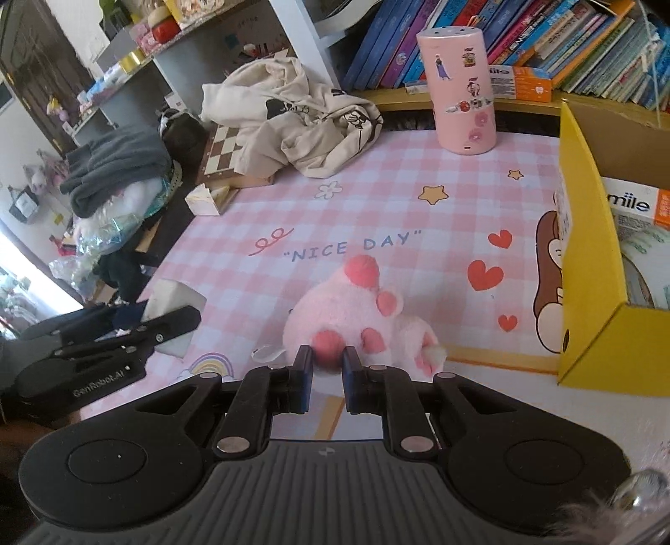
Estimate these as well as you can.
pixel (166, 365) camera range (centimetres): 32.8
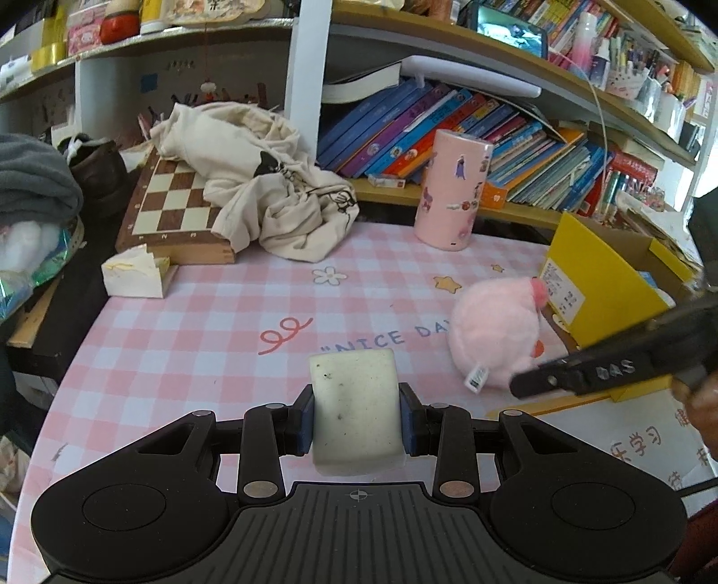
pixel (558, 177) camera range (centimetres): 56.9
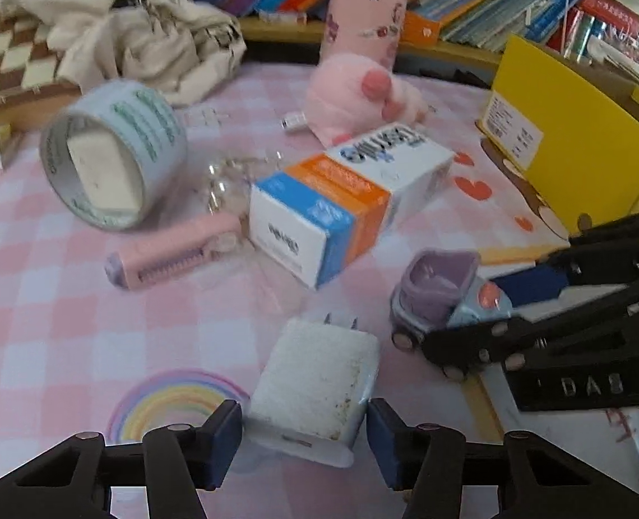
pixel (188, 437) camera range (centimetres): 9.5
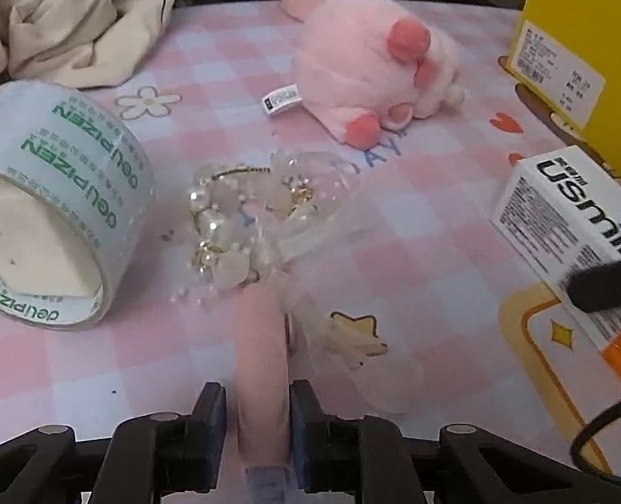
pixel (302, 61) camera range (centimetres): 25.7
